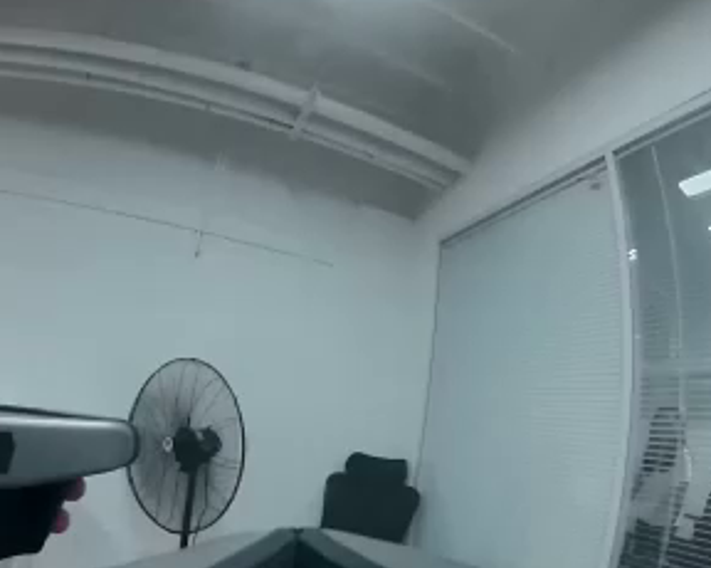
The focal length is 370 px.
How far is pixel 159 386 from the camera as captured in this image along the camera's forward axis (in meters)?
1.603

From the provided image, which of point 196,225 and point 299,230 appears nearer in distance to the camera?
point 196,225

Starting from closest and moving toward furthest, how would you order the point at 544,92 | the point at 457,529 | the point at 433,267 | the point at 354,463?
the point at 457,529 → the point at 544,92 → the point at 354,463 → the point at 433,267

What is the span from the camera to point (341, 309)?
223.7 centimetres

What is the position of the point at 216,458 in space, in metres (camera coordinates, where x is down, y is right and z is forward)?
(0.859, -0.686, 1.630)

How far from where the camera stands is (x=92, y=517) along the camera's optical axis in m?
1.310

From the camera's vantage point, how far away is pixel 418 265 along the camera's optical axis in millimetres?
2403

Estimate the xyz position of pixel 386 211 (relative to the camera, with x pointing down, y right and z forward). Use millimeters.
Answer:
(-497, 213, 2587)

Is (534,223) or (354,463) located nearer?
(534,223)

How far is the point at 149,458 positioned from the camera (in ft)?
4.763

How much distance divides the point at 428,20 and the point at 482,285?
1573 millimetres

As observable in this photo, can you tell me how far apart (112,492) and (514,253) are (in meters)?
2.262

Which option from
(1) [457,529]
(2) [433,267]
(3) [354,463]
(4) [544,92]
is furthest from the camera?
(2) [433,267]

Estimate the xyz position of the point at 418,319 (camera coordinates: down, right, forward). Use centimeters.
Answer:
(21.0, 38.2, 225.8)

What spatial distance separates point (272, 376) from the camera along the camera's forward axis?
1.953 metres

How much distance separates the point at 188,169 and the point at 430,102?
169.1cm

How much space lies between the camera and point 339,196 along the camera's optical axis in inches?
96.88

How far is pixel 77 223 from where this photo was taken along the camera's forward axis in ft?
5.643

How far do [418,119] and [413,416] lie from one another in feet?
6.415

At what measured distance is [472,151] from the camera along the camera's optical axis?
2148mm

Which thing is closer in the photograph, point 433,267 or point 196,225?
point 196,225

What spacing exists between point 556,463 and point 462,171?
5.304ft

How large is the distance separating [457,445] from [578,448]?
642 mm
